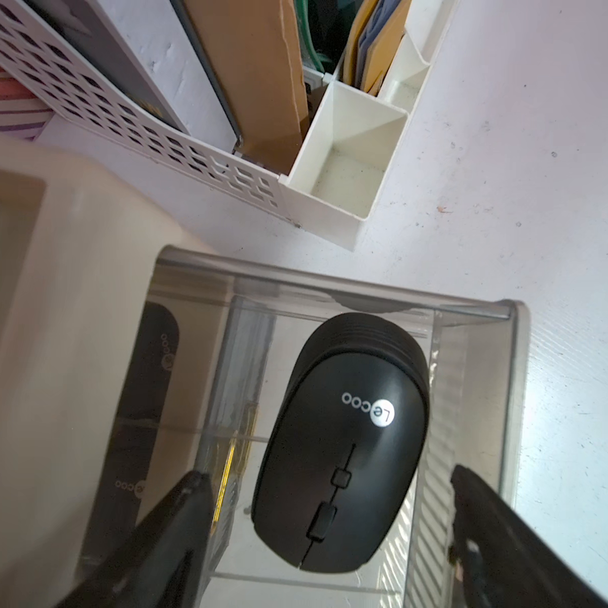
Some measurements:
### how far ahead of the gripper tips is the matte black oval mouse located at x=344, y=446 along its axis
0.016 metres.

